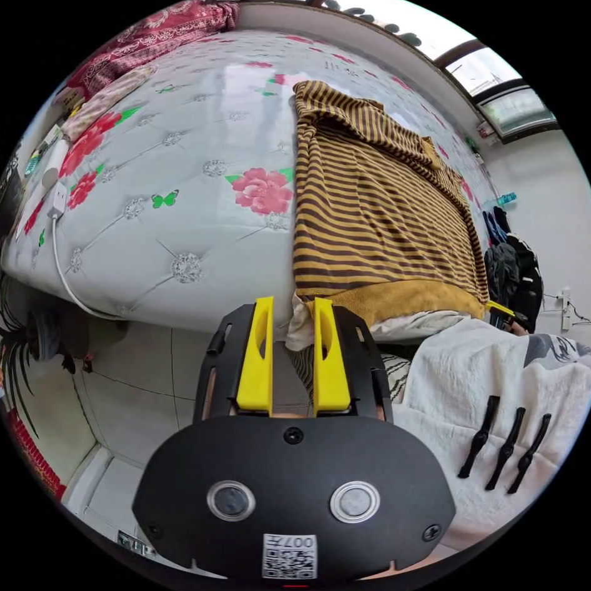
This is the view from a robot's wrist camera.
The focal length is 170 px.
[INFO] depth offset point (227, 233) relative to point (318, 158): -27 mm
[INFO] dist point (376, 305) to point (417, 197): 246 mm
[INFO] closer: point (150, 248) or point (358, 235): point (150, 248)
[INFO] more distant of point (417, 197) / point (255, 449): point (417, 197)
